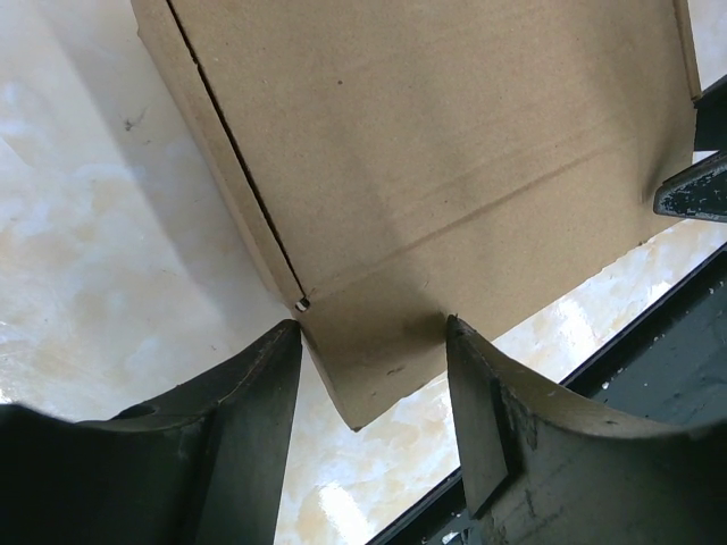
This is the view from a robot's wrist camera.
The separation between the fingertips and the box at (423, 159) measures six centimetres.
